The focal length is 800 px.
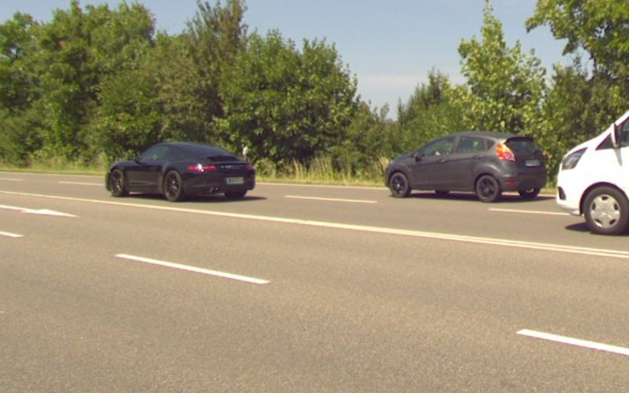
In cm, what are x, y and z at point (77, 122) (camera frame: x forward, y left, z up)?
(4481, 1251, 393)

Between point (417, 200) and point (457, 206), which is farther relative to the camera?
point (417, 200)

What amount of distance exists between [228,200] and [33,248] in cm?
535

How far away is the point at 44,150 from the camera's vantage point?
4891cm

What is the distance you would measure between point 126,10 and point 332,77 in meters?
18.6

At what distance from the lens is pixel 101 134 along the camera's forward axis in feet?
133

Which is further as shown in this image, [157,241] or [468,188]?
[468,188]

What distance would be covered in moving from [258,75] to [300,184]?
56.2 feet

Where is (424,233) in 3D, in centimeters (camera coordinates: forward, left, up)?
(1167, -160, -53)

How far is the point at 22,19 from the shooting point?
5342 centimetres

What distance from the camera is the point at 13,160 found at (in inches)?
2004

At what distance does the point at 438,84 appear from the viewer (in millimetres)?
29000

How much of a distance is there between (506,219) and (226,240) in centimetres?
492

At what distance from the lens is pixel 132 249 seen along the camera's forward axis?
11230 millimetres

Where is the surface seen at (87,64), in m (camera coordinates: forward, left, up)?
(43.76, 11.81, 6.84)

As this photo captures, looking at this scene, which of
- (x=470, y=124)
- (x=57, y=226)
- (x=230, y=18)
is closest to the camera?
(x=57, y=226)

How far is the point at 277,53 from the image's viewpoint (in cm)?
3334

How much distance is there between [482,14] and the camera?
25.3 metres

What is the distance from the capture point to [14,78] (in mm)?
51298

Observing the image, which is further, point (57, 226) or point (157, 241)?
point (57, 226)

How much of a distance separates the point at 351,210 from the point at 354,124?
52.4 feet

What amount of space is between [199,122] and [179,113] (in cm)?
97

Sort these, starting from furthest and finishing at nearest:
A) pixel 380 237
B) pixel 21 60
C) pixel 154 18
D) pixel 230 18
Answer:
pixel 21 60 > pixel 154 18 > pixel 230 18 > pixel 380 237
